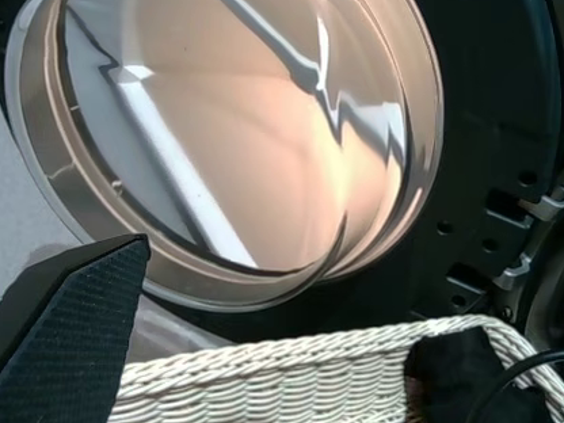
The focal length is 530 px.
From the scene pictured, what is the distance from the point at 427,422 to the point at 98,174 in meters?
0.275

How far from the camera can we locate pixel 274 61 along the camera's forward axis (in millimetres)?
286

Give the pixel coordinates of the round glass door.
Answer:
[236, 103]

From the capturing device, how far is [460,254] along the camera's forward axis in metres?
0.341

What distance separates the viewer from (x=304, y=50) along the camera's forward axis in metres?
0.277

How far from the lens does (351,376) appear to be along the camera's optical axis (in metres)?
0.323

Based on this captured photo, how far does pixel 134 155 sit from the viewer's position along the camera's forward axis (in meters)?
0.359

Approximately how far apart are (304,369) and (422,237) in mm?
118

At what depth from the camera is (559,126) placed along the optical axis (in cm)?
28.4

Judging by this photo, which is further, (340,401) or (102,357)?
(340,401)

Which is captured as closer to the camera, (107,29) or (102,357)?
(102,357)

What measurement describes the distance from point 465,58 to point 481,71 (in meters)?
0.011

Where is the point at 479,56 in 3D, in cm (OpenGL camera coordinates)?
(10.6, 8.4, -27.7)

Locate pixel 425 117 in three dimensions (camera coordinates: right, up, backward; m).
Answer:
(0.081, 0.054, -0.296)

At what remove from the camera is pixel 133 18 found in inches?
12.19

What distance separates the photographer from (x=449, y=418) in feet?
1.038

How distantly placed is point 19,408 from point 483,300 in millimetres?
338
